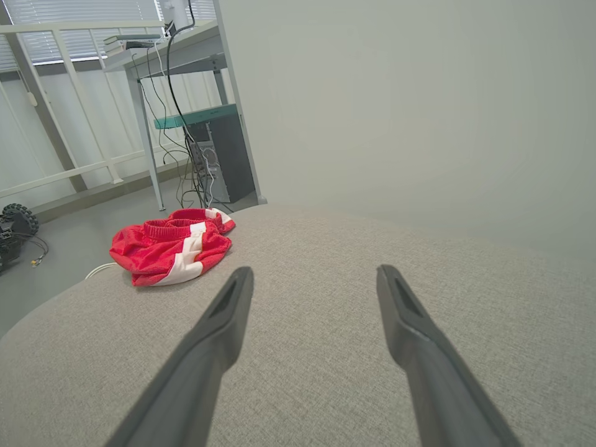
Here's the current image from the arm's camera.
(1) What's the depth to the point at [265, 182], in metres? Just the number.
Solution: 0.995
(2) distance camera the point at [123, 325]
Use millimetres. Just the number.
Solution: 323
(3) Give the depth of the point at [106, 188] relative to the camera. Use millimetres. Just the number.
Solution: 2079
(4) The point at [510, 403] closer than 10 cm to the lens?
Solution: Nope.
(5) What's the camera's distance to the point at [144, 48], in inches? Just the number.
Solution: 44.4
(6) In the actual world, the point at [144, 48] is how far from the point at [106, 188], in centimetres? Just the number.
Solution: 125.7
